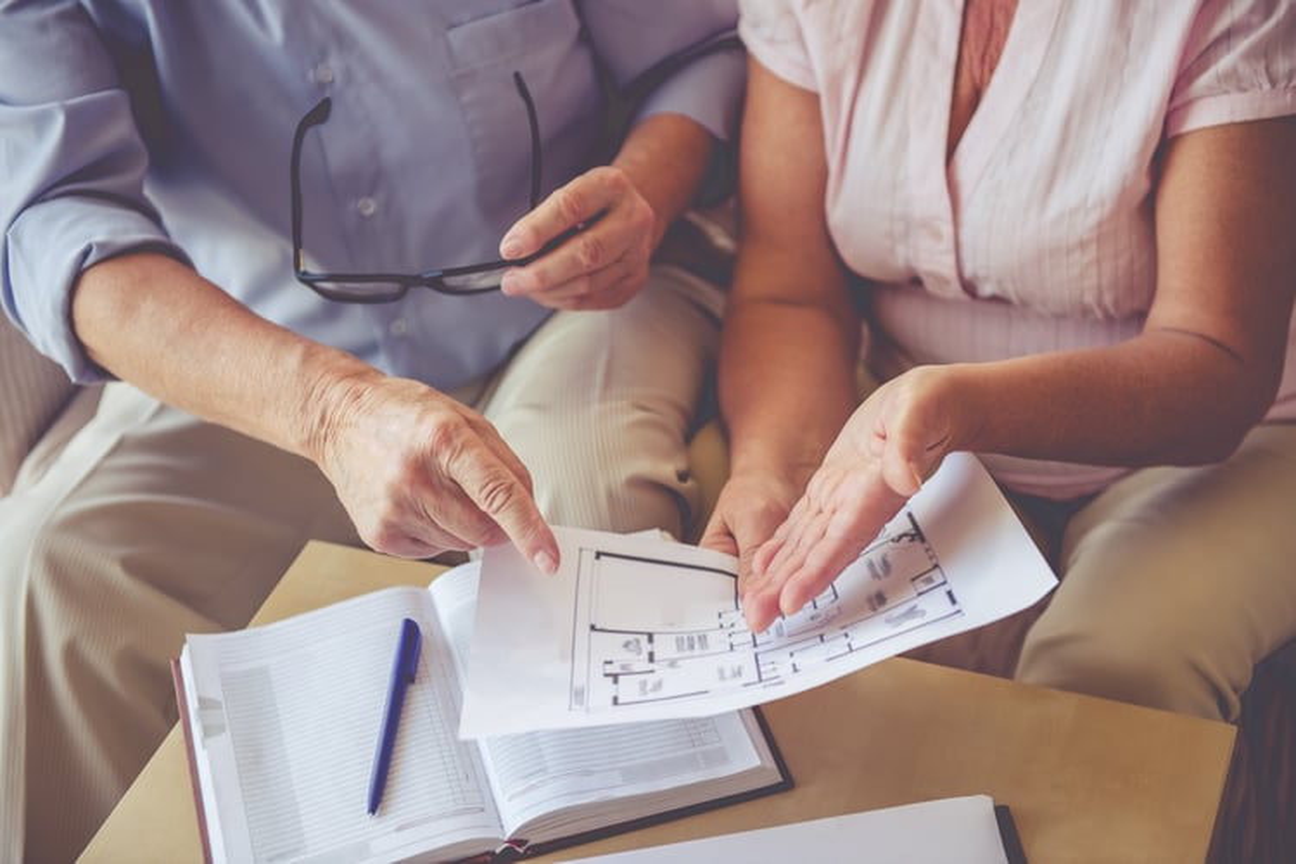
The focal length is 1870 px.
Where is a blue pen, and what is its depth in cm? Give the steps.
Position in the image: (394, 707)
Opposite edges: (370, 814), (413, 621)
Size in pixels = √((413 - 370)² + (814 - 621)²) = 198 px
Actual size ≈ 9.0 cm
Distance from the camera = focal length × actual size / size in pixels = 1870 × 9.0 / 198 = 85.0 cm
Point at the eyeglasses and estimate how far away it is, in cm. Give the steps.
Position in the image: (405, 280)
Opposite edges: (294, 253), (571, 232)
Size in pixels = √((571 - 294)² + (253 - 232)²) = 278 px
Actual size ≈ 16.3 cm
Distance from the camera = focal length × actual size / size in pixels = 1870 × 16.3 / 278 = 109.6 cm
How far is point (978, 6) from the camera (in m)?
0.993
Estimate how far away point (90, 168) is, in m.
1.023
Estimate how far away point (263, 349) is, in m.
0.958
